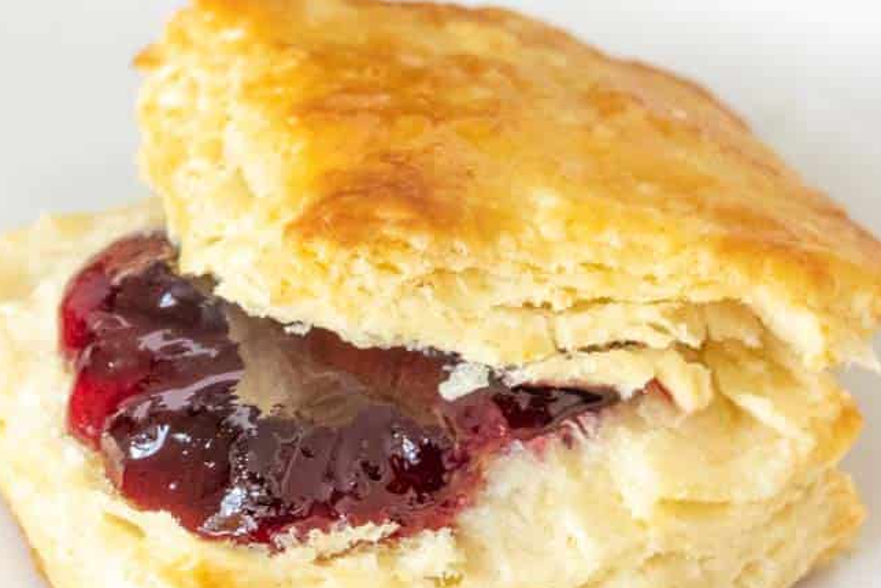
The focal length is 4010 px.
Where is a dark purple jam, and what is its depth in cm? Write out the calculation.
Pixel: (271, 410)
Edge pixels: (65, 357), (567, 440)
Apparent size = sqrt((567 - 65)**2 + (440 - 357)**2) = 509 px
Actual size ~ 4.6 cm
Distance = focal length * actual size / apparent size = 4010 * 4.6 / 509 = 36.2 cm
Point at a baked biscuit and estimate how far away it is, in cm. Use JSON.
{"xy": [407, 376], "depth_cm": 36.7}
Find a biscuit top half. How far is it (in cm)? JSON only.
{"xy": [493, 193], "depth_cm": 36.9}
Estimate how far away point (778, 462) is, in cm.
36.9
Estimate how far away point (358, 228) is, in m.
0.360
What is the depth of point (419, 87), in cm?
38.6
